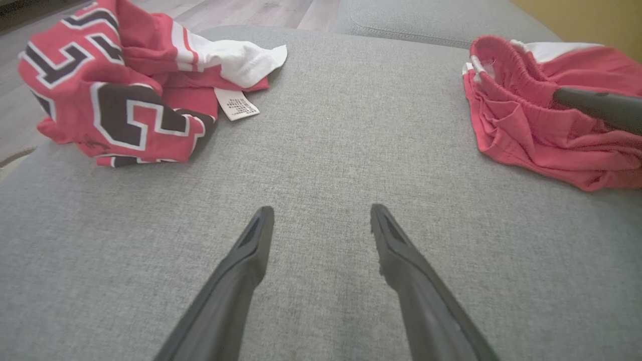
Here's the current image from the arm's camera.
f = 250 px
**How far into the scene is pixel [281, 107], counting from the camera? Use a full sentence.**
The estimated depth of pixel [281, 107] from the camera is 20.5 cm.

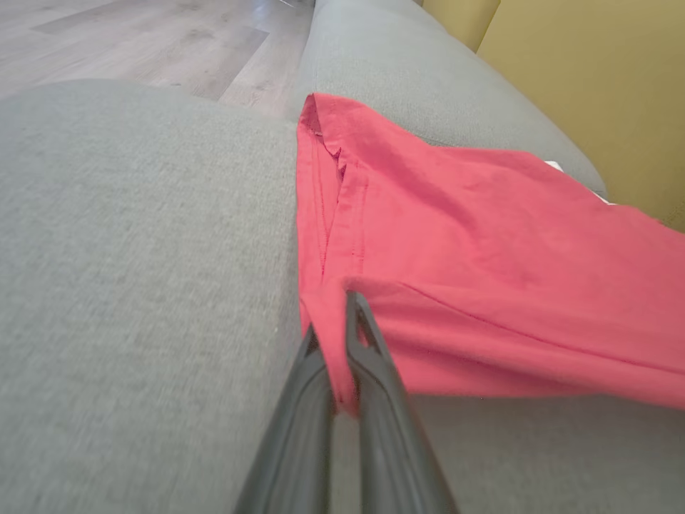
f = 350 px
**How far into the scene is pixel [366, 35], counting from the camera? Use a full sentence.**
The estimated depth of pixel [366, 35] from the camera is 77.1 cm.

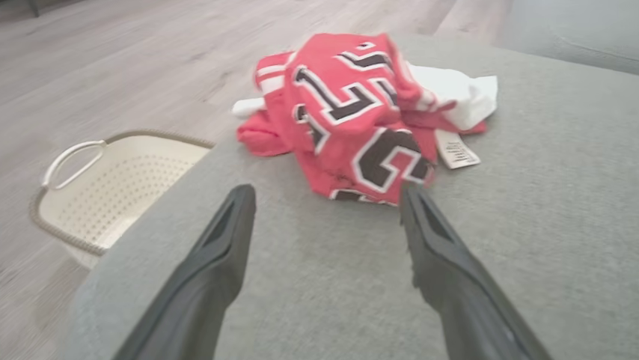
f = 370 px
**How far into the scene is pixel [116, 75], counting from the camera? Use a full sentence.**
The estimated depth of pixel [116, 75] from the camera is 111.1 cm.

